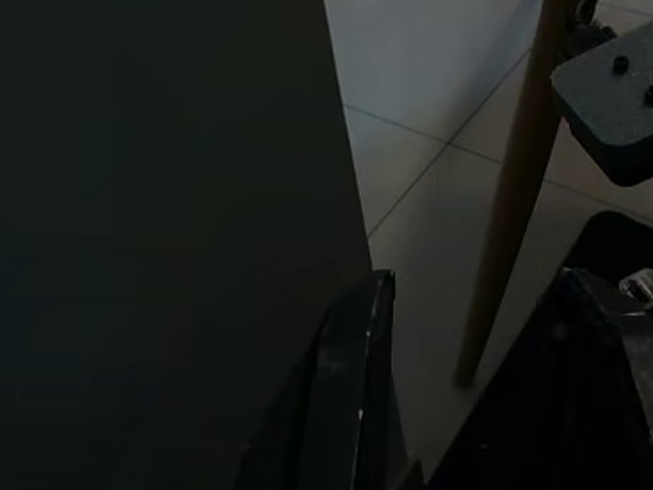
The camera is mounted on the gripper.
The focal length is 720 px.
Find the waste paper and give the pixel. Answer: I can't find the waste paper in this picture.
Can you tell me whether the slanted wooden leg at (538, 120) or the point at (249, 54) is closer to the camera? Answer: Comparing how far the slanted wooden leg at (538, 120) and the point at (249, 54) are from the camera, the nearer is the point at (249, 54).
